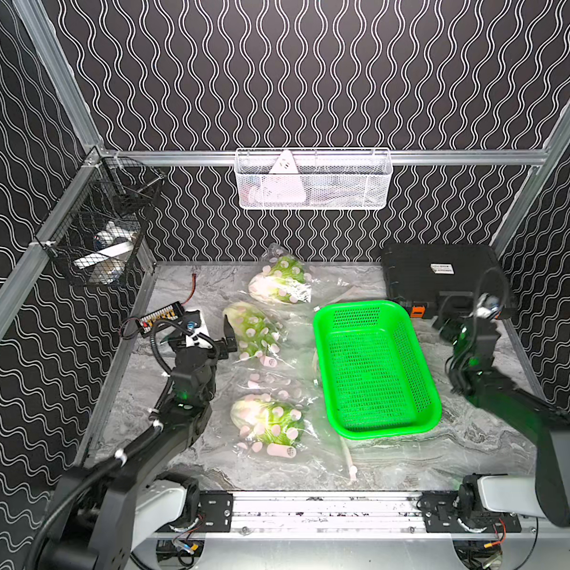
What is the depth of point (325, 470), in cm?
76.9
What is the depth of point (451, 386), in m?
0.69
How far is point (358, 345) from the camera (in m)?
1.02
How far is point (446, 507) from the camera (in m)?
0.76
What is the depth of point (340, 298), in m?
1.08
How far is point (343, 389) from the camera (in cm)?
93.7
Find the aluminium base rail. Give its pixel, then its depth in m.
(392, 510), 0.768 m
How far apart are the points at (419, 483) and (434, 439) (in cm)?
11.6
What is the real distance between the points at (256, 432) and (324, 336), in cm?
34.6
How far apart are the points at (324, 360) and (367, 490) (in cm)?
30.6
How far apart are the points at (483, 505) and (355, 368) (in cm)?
42.2
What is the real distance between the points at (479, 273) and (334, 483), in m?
0.76
